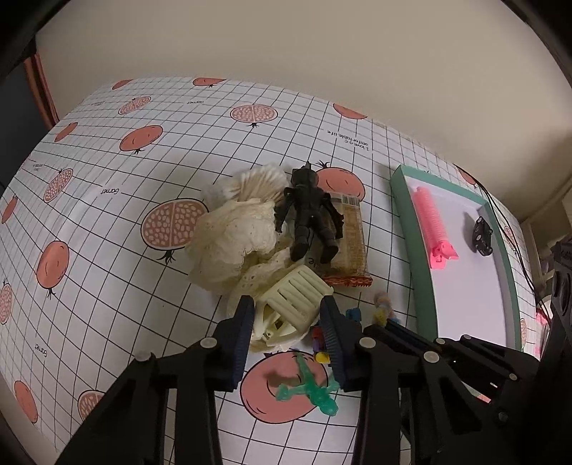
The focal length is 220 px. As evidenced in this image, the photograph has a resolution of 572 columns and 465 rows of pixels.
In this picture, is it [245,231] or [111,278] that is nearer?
[245,231]

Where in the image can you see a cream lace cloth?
(232, 236)

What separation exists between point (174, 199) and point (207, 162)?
0.06 meters

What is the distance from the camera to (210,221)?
0.439 feet

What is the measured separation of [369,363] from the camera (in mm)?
67

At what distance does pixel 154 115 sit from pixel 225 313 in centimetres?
34.0

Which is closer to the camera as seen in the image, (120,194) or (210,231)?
(210,231)

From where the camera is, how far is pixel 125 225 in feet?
0.61

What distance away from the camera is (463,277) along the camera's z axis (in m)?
0.22

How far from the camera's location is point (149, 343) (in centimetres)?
14.5

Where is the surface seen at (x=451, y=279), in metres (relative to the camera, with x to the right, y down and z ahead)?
(0.209, 0.041, 0.215)

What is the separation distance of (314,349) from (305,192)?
131 mm

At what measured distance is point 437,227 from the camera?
0.21 meters

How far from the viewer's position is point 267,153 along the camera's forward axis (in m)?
0.26

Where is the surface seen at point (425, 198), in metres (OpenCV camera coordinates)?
(0.178, -0.060, 0.232)

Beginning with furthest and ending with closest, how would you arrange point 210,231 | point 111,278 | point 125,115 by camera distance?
point 125,115, point 111,278, point 210,231

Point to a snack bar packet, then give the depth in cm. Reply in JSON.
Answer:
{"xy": [352, 243], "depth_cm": 18.6}

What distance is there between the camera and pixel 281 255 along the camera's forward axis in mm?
157

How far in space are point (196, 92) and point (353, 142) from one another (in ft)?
0.99
